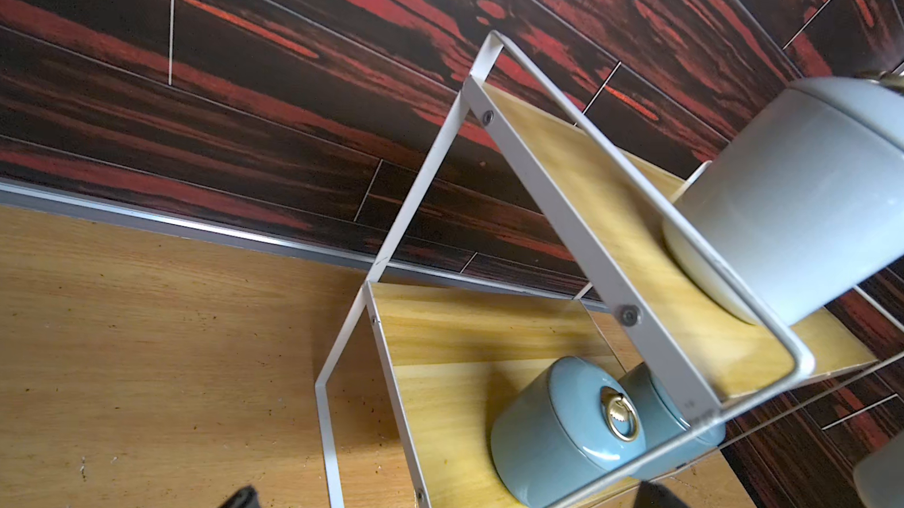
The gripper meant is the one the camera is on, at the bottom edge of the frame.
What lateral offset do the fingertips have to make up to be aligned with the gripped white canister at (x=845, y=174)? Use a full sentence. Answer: To be in line with the gripped white canister at (x=845, y=174), the fingertips should slide 14cm to the right.
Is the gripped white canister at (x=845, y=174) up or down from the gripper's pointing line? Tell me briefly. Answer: Move the gripper up.
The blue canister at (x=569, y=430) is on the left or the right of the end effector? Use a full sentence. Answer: To center on the blue canister at (x=569, y=430), the arm must translate right.
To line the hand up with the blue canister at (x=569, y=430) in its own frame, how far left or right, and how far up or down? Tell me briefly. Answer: The gripper should go 7cm to the right and 8cm down.
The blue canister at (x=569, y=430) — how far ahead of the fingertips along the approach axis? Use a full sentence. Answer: The remaining forward travel before the fingers are even with the blue canister at (x=569, y=430) is 10cm.
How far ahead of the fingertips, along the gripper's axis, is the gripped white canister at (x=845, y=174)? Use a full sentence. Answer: In the pointing direction, the distance still to close between the jaws and the gripped white canister at (x=845, y=174) is 8cm.
